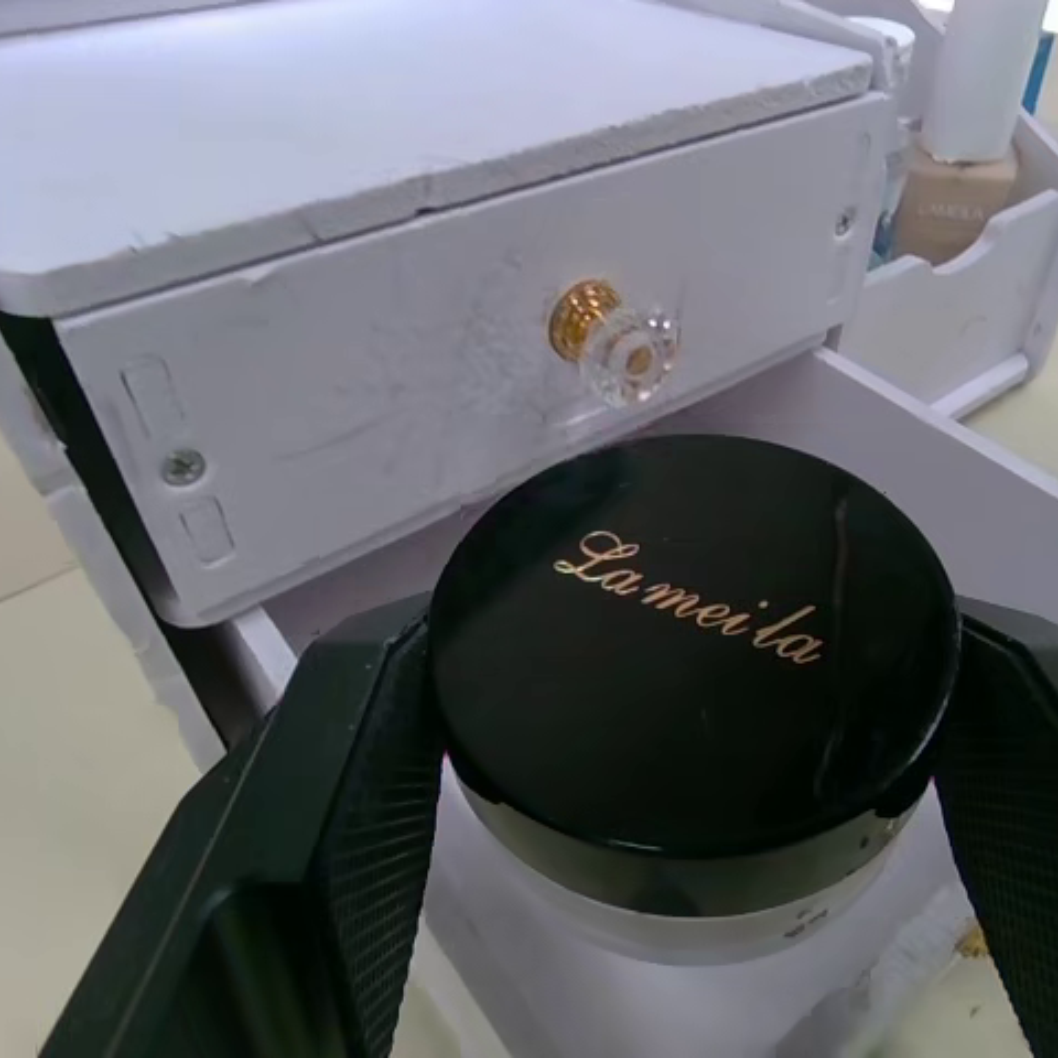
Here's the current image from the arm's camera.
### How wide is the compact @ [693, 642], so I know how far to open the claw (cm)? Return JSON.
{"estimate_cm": 4.6}

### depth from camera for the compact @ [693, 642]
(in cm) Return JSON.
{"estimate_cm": 8.1}

